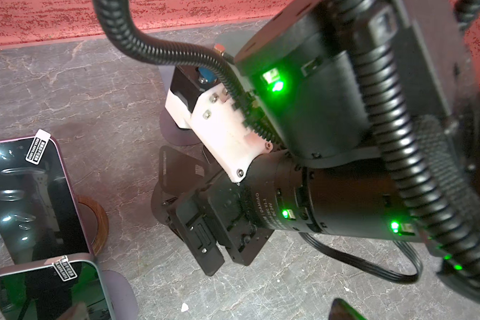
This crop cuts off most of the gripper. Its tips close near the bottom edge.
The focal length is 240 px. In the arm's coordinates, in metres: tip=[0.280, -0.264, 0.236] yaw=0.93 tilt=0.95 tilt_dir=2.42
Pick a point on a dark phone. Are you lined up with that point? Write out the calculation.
Dark phone: at (26, 191)
Spot straight below the gripper: (185, 313)
Offset right in the image: about -0.156 m
Offset up in the image: about 0.097 m
Image right, in the arm's axes = (cos(yaw), sin(yaw)) = (cos(0.93), sin(0.93)) = (0.598, 0.802)
Image up, in the arm's axes = (-sin(yaw), cos(yaw)) = (-0.802, 0.598)
Move = offset right * image right + offset up * image up = -0.156 * (0.598, 0.802) + 0.097 * (-0.802, 0.598) = (-0.171, -0.067) m
Goal = tip + move = (0.280, -0.264) + (-0.171, -0.067) = (0.109, -0.331) m
Length of the move = sqrt((-0.171)^2 + (-0.067)^2) = 0.184 m
Lined up (within 0.02 m)? 0.184 >= 0.02, so no
